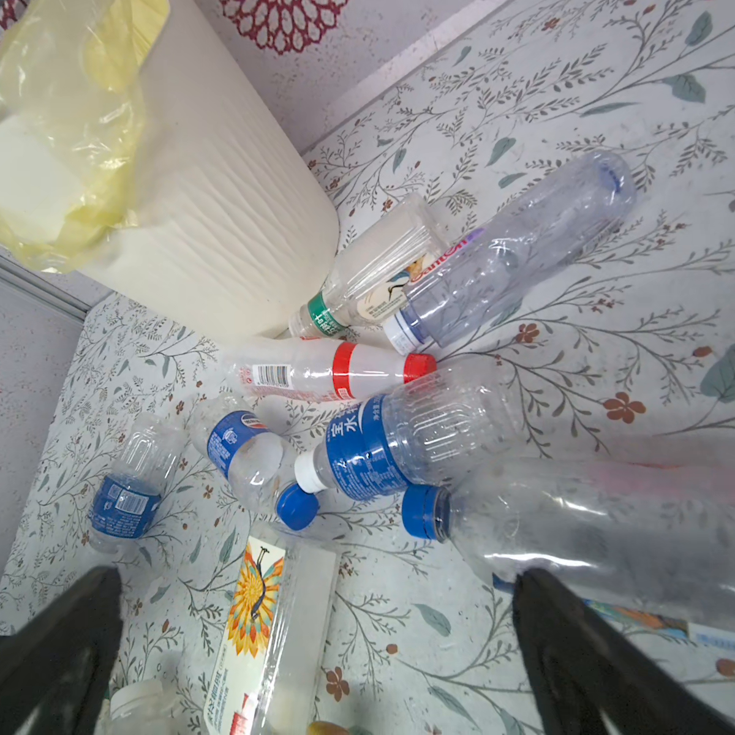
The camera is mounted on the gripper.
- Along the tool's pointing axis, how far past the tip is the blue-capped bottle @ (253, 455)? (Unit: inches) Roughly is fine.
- about 8 in
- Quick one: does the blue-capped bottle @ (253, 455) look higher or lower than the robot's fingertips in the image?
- higher
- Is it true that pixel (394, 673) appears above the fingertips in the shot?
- no
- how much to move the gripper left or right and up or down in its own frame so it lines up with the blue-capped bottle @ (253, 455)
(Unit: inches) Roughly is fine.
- 2 in to the left, then 5 in down
